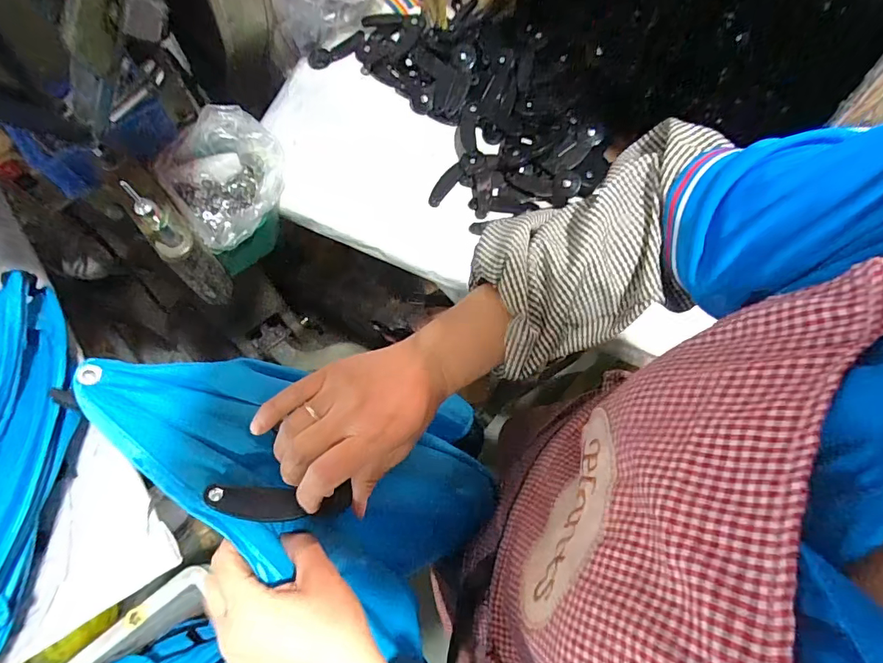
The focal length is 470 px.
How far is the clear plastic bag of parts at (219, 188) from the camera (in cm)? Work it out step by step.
Endpoints: (178, 135), (263, 224)
Real size ≈ 14.1 cm
Apparent size = √((263 − 178)² + (224 − 135)²) = 123 px
Depth = focal length × real size ÷ apparent size = 470 × 14.1 ÷ 123 = 53.9 cm
